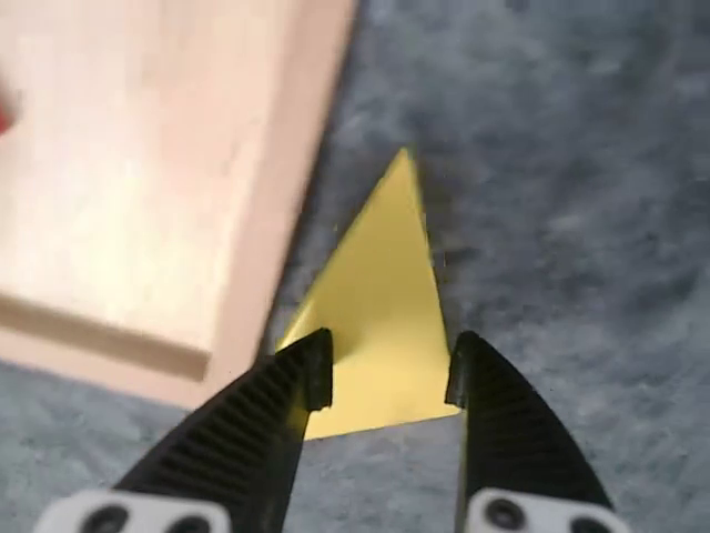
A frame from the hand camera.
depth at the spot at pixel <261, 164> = 4.0 inches
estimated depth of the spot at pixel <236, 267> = 4.4 inches
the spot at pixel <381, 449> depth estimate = 5.8 inches
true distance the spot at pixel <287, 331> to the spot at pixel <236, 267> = 1.0 inches
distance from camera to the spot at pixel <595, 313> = 5.0 inches
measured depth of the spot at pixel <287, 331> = 5.1 inches
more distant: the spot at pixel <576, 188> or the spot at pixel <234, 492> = the spot at pixel <576, 188>
